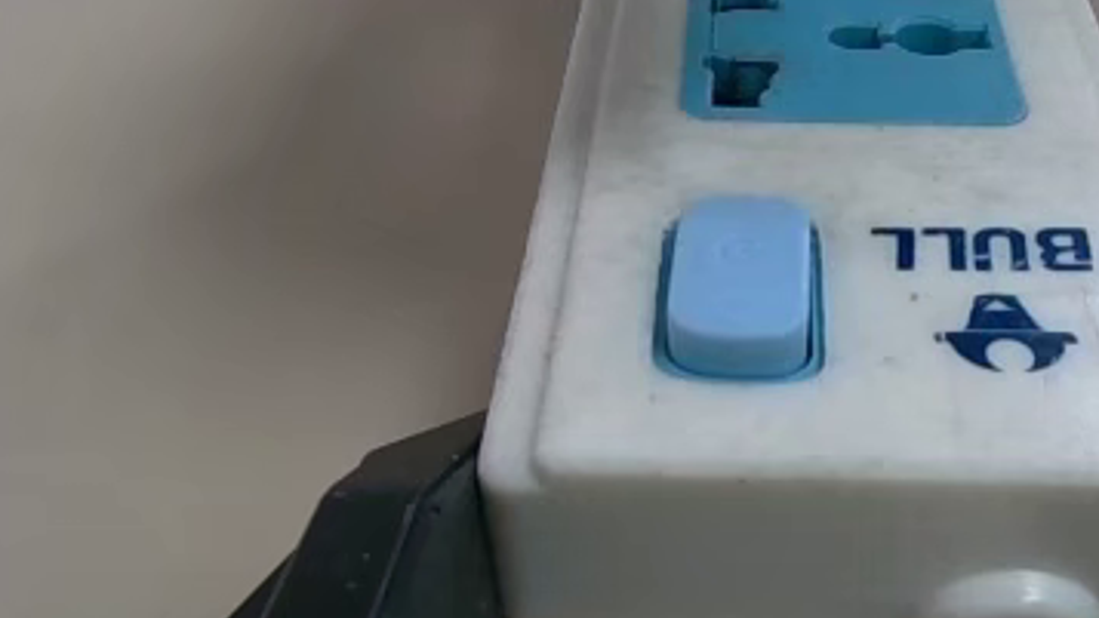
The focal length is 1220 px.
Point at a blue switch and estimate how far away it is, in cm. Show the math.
Position in the image: (740, 293)
Edges: (663, 289), (817, 289)
Apparent span = 817 − 663 = 154 px
Physical span ≈ 1.2 cm
Distance from the camera = focal length × physical span / apparent span = 1220 × 1.2 / 154 = 9.5 cm
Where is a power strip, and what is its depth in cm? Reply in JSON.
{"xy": [869, 388], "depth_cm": 9.0}
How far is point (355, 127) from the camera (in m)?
0.164
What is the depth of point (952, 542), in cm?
8.8
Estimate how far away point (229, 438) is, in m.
0.126
